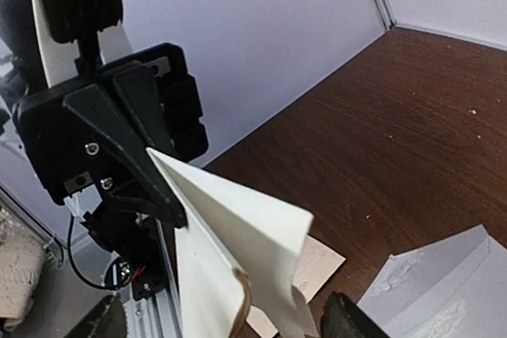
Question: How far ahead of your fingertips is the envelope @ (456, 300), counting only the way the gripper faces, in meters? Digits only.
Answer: 0.114

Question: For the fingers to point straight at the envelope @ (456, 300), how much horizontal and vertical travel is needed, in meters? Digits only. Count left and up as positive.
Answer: -0.240, -0.179

